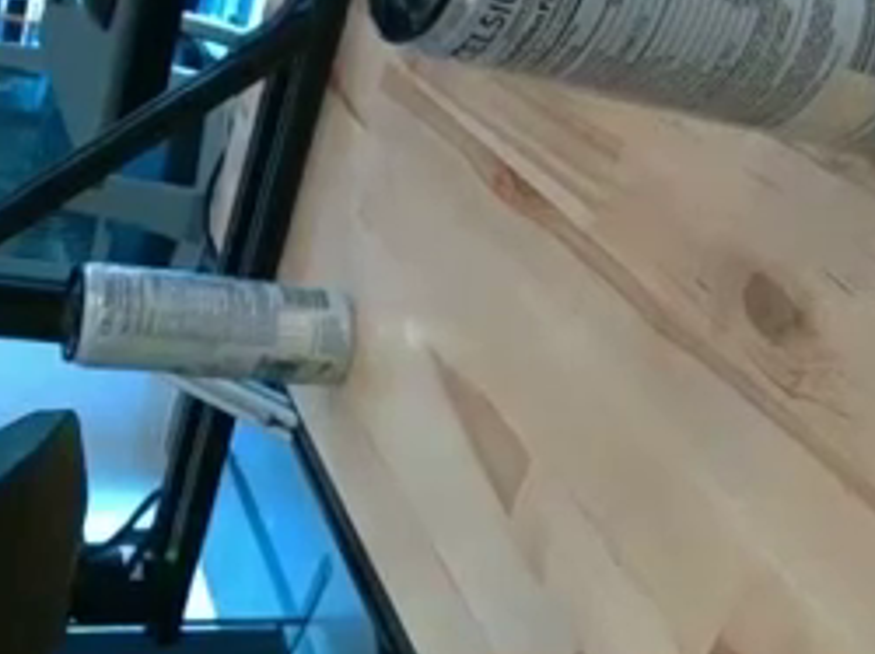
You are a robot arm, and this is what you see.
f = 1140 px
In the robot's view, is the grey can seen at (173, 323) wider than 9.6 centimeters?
no
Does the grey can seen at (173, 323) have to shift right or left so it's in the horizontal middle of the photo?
right
